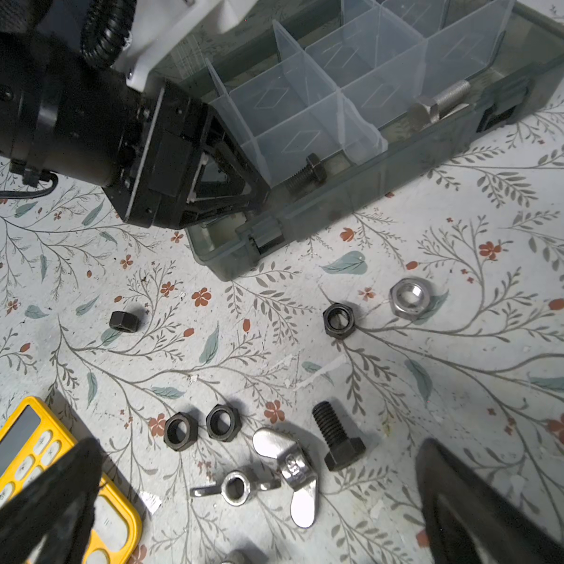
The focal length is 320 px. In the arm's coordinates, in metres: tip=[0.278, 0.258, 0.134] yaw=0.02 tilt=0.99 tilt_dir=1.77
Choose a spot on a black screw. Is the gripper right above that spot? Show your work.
Black screw: at (346, 449)
Going straight down, the gripper lands at: (303, 456)
Error right in the image ~ 0.025 m
Error up in the image ~ 0.002 m
Image right, in the arm's axes = (cos(yaw), sin(yaw)) = (cos(0.02), sin(0.02)) = (1.000, 0.020)
Image up, in the arm's axes = (-sin(yaw), cos(yaw)) = (-0.020, 1.000)
Move = error right * image right + error up * image up = 0.025 * (1.000, 0.020) + 0.002 * (-0.020, 1.000) = (0.025, 0.003) m
Goal = tip + move = (0.278, 0.258) + (0.025, 0.003) = (0.303, 0.261) m
Distance to move = sqrt(0.025**2 + 0.003**2) = 0.025 m
Lined up (within 0.02 m)? 0.025 >= 0.02, so no
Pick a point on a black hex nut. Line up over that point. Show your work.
Black hex nut: at (220, 431)
Going straight down, the gripper lands at: (303, 456)
Error right in the image ~ -0.057 m
Error up in the image ~ 0.014 m
Image right, in the arm's axes = (cos(yaw), sin(yaw)) = (cos(0.02), sin(0.02)) = (1.000, 0.020)
Image up, in the arm's axes = (-sin(yaw), cos(yaw)) = (-0.020, 1.000)
Move = error right * image right + error up * image up = -0.057 * (1.000, 0.020) + 0.014 * (-0.020, 1.000) = (-0.057, 0.013) m
Goal = tip + move = (0.278, 0.258) + (-0.057, 0.013) = (0.221, 0.271) m
Distance to move = sqrt((-0.057)**2 + 0.013**2) = 0.058 m
Lined up before moving (within 0.02 m)? 0.058 >= 0.02, so no
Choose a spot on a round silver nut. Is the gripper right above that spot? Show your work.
Round silver nut: at (408, 296)
Going straight down, the gripper lands at: (303, 456)
Error right in the image ~ 0.080 m
Error up in the image ~ 0.091 m
Image right, in the arm's axes = (cos(yaw), sin(yaw)) = (cos(0.02), sin(0.02)) = (1.000, 0.020)
Image up, in the arm's axes = (-sin(yaw), cos(yaw)) = (-0.020, 1.000)
Move = error right * image right + error up * image up = 0.080 * (1.000, 0.020) + 0.091 * (-0.020, 1.000) = (0.078, 0.093) m
Goal = tip + move = (0.278, 0.258) + (0.078, 0.093) = (0.356, 0.351) m
Distance to move = sqrt(0.078**2 + 0.093**2) = 0.121 m
Lined up (within 0.02 m)? 0.121 >= 0.02, so no
